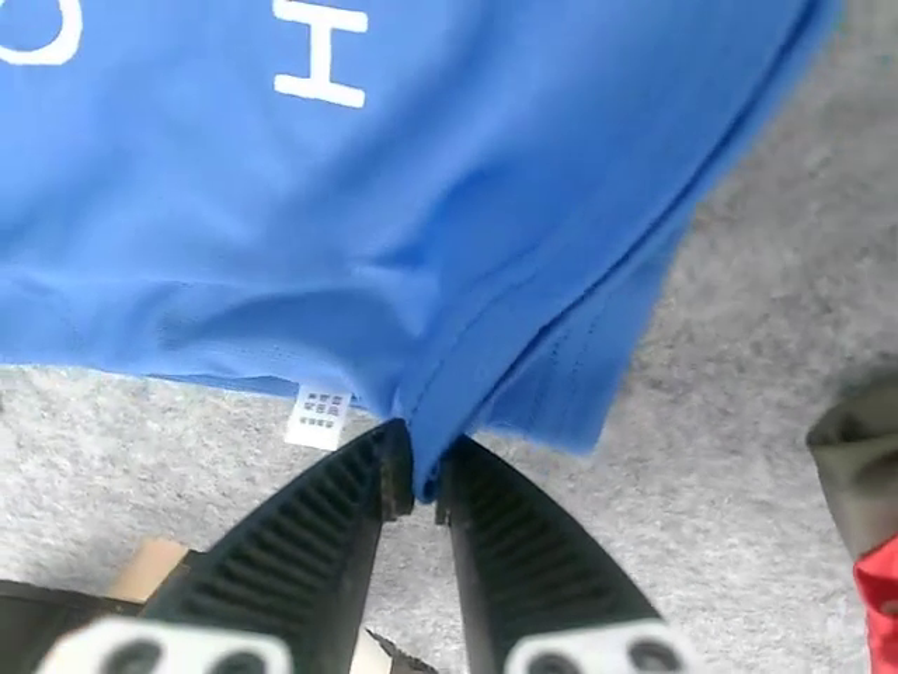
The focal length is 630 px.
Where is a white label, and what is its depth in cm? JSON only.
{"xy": [323, 413], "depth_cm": 18.9}
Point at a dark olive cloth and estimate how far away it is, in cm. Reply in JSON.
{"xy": [858, 434], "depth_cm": 15.6}
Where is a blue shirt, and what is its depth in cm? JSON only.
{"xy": [421, 212], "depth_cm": 14.1}
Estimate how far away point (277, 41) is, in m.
0.125
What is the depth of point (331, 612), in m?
0.084
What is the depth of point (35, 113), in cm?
13.7
